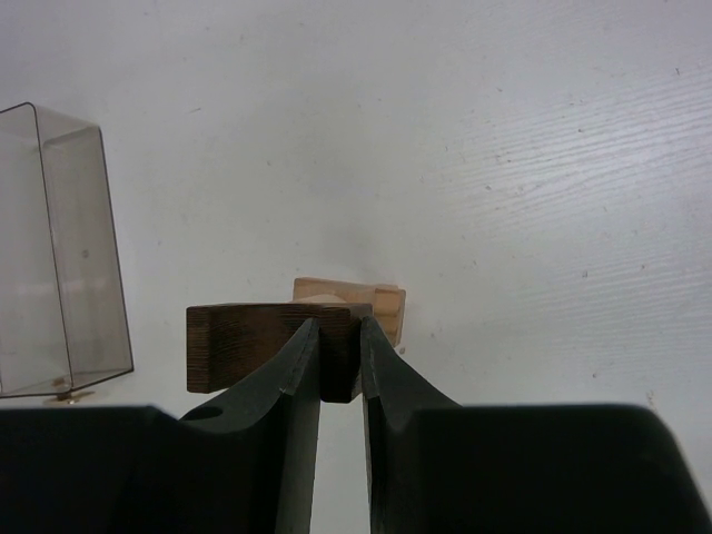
- less depth (point (676, 297) vs point (477, 418)): point (477, 418)
- viewer distance to point (116, 323) (inches): 15.4
- sensor-to-point (155, 60) distance (inches): 14.5
